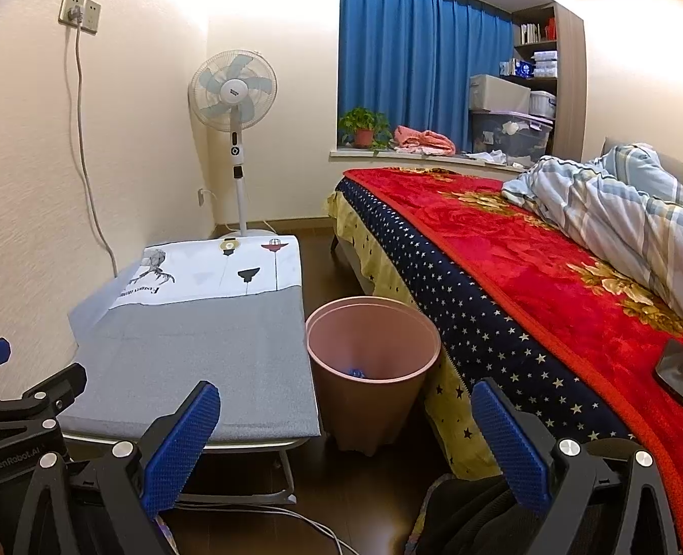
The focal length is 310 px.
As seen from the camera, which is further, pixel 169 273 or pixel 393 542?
pixel 169 273

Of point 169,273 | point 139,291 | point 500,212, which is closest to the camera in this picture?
point 139,291

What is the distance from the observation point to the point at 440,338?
53.0cm

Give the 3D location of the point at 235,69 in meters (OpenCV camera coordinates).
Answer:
(-0.505, -1.002, 1.181)

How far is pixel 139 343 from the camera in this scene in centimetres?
48.2

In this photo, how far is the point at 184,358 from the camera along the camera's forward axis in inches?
18.01

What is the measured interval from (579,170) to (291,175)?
1542 mm

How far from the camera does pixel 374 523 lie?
0.47 meters

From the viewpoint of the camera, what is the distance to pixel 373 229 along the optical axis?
87.7 cm

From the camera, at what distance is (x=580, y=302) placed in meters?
0.37

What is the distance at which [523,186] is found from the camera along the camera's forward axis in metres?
1.02

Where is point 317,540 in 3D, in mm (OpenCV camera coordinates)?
(-48, 499, 437)

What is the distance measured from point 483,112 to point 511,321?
2544mm

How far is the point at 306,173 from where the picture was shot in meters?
1.83

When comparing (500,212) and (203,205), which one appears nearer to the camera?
(500,212)

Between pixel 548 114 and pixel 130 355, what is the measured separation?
305.8 cm

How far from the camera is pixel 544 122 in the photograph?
75.80 inches

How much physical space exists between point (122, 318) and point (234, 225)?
4.600 ft

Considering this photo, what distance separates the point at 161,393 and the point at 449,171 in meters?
1.58

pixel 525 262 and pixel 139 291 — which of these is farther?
pixel 139 291

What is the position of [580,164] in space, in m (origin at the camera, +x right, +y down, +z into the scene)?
(0.740, -0.369, 0.711)

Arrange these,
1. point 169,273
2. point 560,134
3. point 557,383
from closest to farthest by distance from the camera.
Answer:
point 557,383, point 169,273, point 560,134

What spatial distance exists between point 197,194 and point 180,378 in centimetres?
128.7
